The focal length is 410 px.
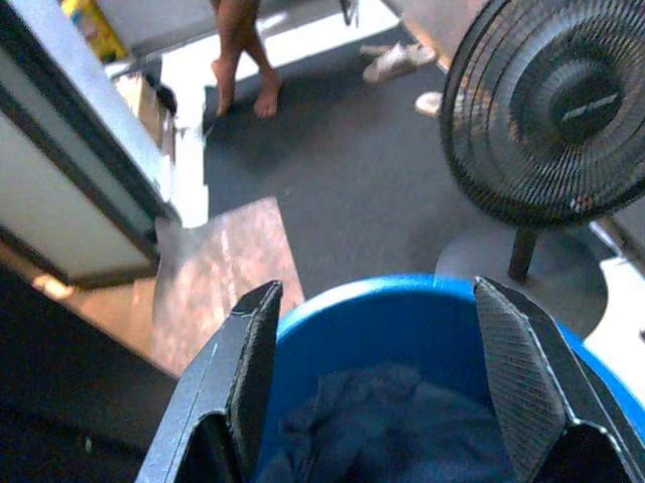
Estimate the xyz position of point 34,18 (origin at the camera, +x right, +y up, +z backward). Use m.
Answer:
(-0.615, 0.469, -0.865)

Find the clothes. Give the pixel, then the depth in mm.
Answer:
(403, 423), 400 mm

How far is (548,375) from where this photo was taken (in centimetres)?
7.4

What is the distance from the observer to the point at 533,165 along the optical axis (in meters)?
0.523

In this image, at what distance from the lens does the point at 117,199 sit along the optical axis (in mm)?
1035

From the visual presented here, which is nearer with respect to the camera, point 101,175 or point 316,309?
point 316,309

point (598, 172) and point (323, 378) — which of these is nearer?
point (323, 378)

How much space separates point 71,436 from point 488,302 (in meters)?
0.332

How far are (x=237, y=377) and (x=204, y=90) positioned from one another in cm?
180.6

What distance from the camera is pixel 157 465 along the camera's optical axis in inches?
2.49

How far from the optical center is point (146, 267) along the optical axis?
1083mm

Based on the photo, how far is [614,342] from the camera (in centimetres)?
76.7

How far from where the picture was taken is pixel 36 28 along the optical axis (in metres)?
0.859

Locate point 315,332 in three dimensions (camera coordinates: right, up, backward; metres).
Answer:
(-0.010, -0.079, -0.357)

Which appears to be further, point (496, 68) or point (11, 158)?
point (11, 158)

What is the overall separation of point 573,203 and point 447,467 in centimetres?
39.1

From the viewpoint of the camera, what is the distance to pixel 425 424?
39.7cm

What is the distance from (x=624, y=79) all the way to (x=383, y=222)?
0.632 m
